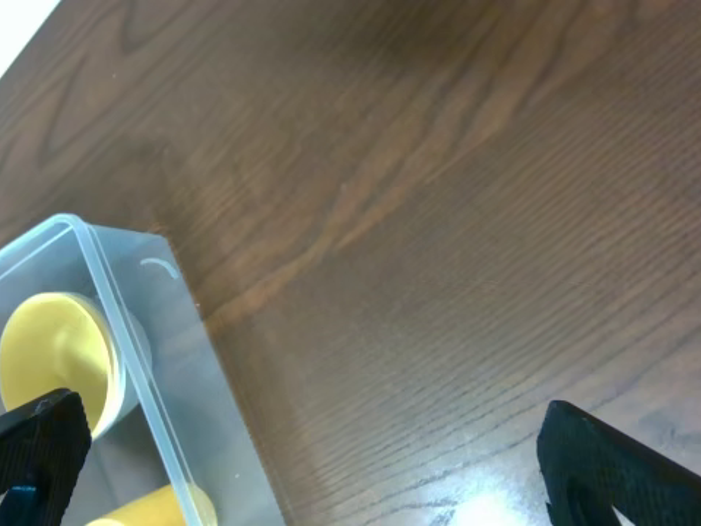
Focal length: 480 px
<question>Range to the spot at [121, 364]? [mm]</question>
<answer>Somewhere near 323 millimetres.</answer>
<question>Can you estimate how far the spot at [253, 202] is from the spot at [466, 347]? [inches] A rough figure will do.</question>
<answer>It comes to 7 inches.</answer>
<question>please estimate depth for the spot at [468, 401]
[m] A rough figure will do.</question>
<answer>Around 0.31 metres.</answer>
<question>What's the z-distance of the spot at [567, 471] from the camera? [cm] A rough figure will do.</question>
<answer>About 9 centimetres from the camera.</answer>
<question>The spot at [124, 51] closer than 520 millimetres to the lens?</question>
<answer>Yes.</answer>
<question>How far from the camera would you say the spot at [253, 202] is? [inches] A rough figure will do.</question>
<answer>Looks like 14 inches.</answer>
